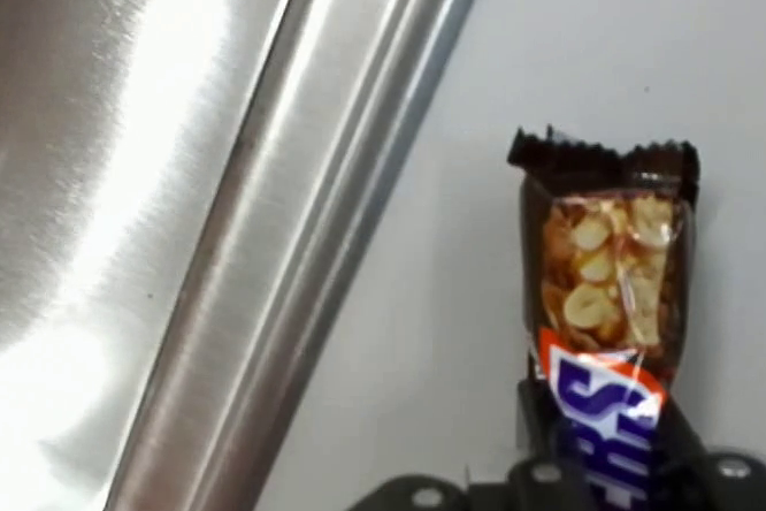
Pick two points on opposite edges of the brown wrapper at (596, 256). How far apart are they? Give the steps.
True size ≈ 3.7 cm
Opposite edges: (589, 351), (605, 148)
Apparent size = √((605 - 589)² + (351 - 148)²) = 204 px
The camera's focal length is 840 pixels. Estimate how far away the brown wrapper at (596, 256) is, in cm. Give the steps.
Depth = focal length · true size / apparent size = 840 · 3.7 / 204 = 15.2 cm
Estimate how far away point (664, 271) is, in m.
0.15
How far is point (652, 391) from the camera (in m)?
0.15
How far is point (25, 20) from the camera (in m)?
0.31
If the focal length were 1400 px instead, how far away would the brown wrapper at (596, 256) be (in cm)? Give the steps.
Depth = focal length · true size / apparent size = 1400 · 3.7 / 204 = 25.4 cm
